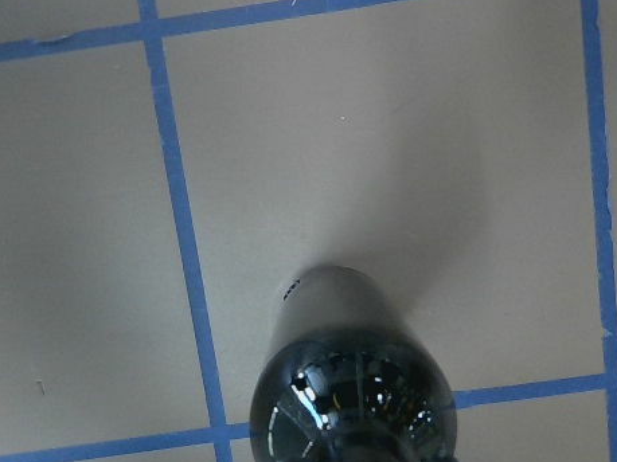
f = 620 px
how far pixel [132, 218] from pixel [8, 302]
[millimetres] 91 mm
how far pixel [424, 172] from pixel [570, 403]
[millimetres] 167 mm
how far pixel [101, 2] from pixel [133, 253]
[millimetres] 140 mm
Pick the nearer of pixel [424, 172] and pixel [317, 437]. pixel [317, 437]
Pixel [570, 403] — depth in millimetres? 368 mm
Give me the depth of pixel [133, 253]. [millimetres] 367 mm
